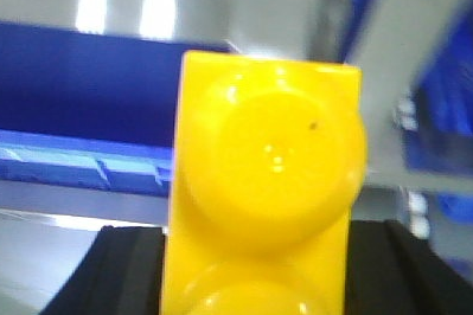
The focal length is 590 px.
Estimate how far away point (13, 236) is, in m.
1.041
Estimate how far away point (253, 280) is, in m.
0.091
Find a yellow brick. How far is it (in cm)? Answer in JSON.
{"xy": [267, 201], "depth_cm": 8.6}
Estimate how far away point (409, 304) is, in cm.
9.2
